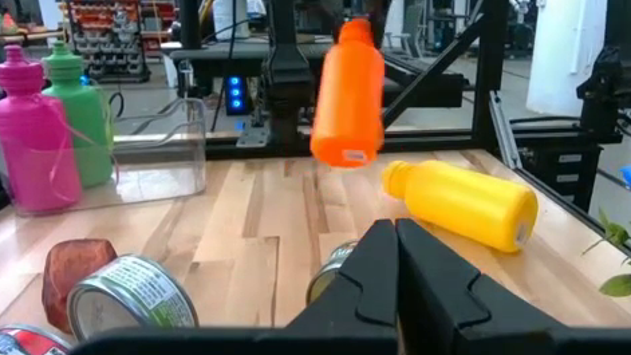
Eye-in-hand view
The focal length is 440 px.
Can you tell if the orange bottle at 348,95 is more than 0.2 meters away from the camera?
yes
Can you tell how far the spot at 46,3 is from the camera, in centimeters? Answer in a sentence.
Seen from the camera, the spot at 46,3 lies at a depth of 419.5 centimeters.
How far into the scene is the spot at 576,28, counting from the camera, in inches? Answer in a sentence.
Looking through the camera, the spot at 576,28 is about 126.9 inches away.
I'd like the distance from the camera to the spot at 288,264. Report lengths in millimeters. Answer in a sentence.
The spot at 288,264 has a depth from the camera of 448 millimeters.
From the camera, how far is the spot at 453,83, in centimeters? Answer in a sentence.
From the lens, the spot at 453,83 is about 97.5 centimeters away.
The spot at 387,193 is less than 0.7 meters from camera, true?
yes
